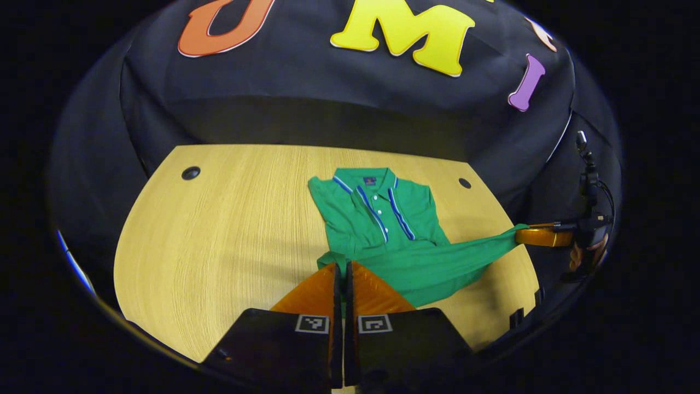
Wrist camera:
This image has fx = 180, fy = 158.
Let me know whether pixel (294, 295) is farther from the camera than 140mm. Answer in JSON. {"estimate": false}
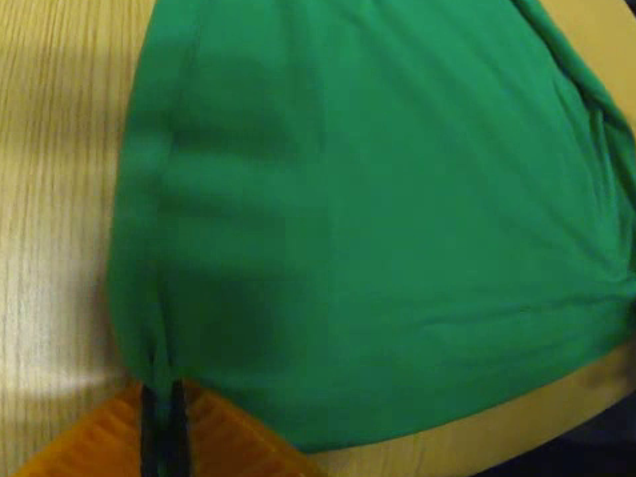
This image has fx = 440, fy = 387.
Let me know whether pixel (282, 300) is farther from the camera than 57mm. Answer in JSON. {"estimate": true}
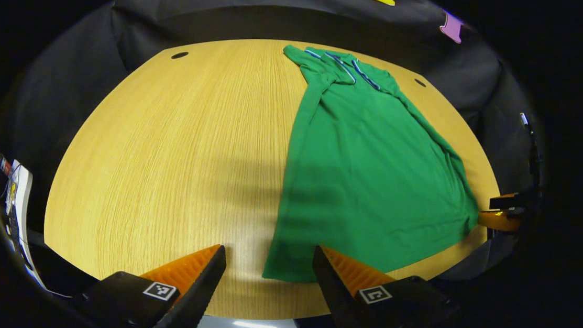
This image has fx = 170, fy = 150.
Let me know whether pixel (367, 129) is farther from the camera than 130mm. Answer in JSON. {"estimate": true}
